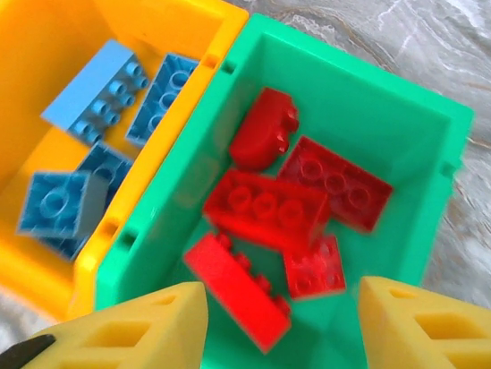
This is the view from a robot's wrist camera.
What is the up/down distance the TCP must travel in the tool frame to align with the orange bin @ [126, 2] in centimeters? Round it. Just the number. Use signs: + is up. 7
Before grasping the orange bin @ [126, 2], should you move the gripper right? no
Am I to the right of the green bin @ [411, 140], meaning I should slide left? no
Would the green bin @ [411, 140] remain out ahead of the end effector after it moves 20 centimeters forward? no
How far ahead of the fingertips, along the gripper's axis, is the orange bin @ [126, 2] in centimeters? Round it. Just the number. 15
